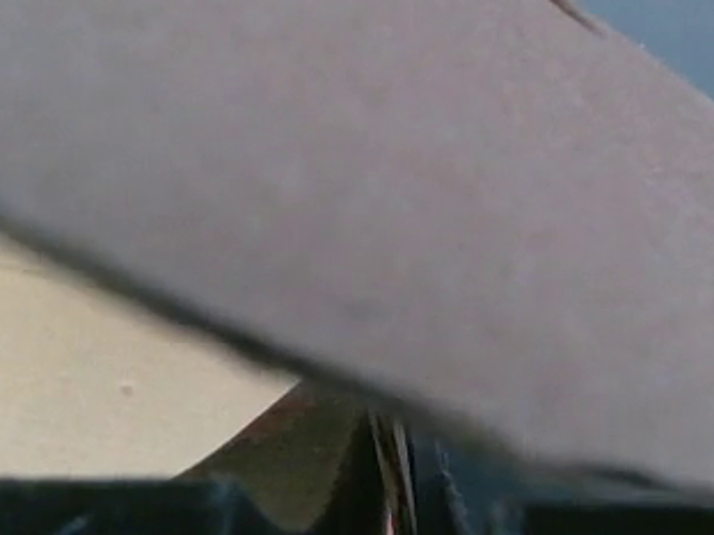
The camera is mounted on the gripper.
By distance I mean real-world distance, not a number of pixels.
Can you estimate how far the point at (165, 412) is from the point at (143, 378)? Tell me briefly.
They're about 0.014 metres apart.
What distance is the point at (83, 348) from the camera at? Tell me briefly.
About 0.310 metres.
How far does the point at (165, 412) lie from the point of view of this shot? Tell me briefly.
Approximately 0.311 metres.
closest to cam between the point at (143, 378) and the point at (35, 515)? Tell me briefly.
The point at (35, 515) is closest.
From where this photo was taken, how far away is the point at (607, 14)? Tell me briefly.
0.283 metres, roughly.
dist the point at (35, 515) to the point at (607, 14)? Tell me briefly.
I get 0.280 metres.
